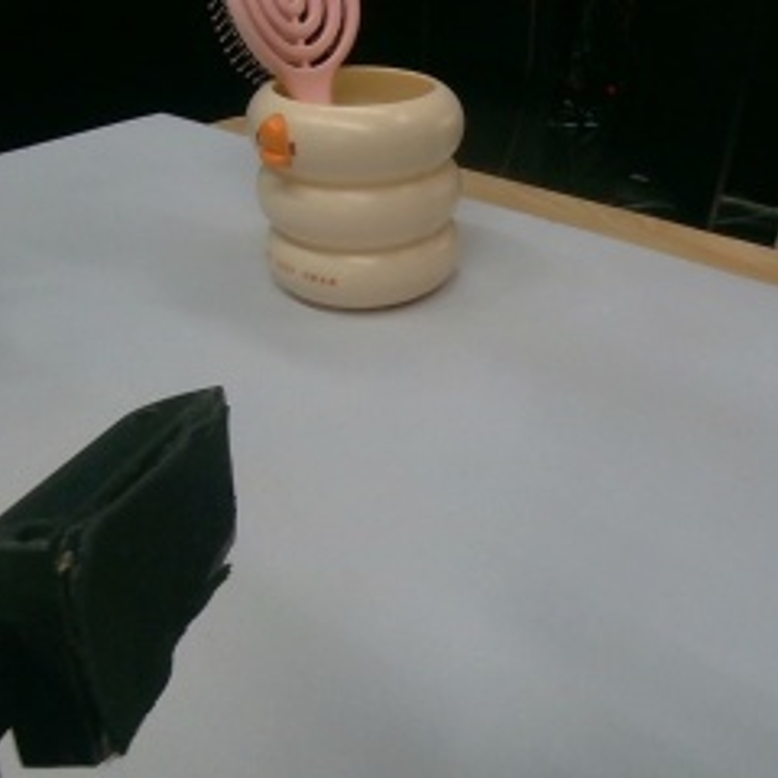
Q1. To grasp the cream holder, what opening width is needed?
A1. I'd estimate 9.6 cm.

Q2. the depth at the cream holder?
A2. Estimated at 31.7 cm.

